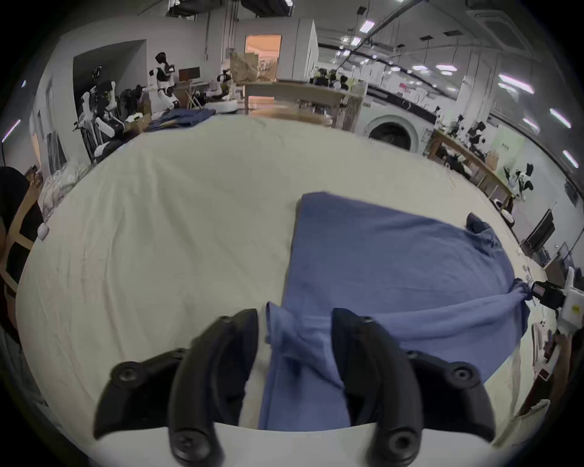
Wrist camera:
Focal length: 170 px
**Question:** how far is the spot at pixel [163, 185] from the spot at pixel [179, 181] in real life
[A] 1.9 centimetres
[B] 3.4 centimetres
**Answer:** [B]

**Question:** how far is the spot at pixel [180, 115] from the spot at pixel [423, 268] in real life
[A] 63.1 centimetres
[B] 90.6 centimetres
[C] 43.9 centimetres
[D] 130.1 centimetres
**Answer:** [B]

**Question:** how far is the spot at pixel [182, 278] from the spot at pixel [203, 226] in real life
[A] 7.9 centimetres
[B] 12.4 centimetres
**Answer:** [A]

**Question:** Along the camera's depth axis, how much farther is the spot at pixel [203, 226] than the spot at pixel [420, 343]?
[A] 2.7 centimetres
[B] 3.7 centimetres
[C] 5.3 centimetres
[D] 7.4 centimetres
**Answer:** [D]

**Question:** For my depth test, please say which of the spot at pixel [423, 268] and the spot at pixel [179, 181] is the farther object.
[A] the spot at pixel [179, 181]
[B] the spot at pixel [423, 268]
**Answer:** [A]

